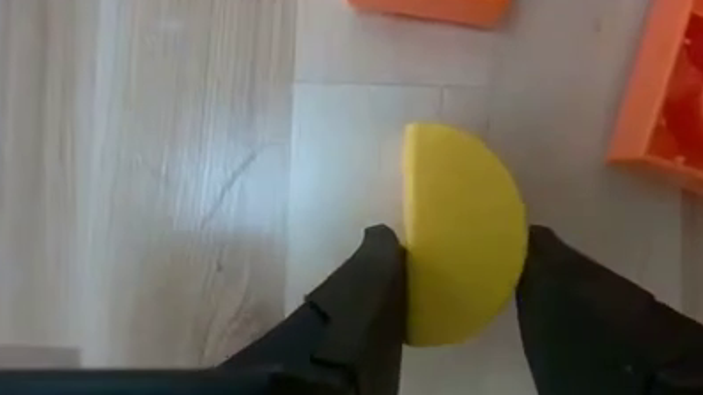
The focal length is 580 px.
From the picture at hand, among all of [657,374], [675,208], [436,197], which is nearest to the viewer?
[657,374]

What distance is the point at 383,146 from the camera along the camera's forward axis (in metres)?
0.127

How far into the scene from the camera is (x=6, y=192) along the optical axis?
0.132 m

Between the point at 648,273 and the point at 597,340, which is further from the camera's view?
the point at 648,273

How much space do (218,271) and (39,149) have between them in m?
0.048

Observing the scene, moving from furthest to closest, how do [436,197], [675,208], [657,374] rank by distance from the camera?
[675,208] > [436,197] > [657,374]

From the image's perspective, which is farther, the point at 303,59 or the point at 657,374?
the point at 303,59

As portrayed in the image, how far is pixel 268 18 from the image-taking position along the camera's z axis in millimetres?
128

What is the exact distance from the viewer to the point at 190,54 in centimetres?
12.9

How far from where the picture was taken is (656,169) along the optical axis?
0.105m

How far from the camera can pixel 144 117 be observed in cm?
13.0

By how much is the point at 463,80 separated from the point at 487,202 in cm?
4.3

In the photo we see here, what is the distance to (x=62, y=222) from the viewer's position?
131 mm

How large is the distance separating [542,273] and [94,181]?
0.319ft

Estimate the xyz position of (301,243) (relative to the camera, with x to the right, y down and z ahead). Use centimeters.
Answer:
(-1.1, 1.0, 12.8)

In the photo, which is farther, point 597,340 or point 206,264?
point 206,264

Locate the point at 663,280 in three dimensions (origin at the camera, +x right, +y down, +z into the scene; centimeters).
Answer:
(7.0, 1.9, 12.3)

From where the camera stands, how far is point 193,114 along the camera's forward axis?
129mm

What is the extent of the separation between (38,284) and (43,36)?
54 millimetres

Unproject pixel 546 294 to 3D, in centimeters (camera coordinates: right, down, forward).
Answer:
(2.9, 1.4, 8.4)

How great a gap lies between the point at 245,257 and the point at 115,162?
35 mm

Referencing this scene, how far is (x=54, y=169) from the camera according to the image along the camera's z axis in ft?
0.431

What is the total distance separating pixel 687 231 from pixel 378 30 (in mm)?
83
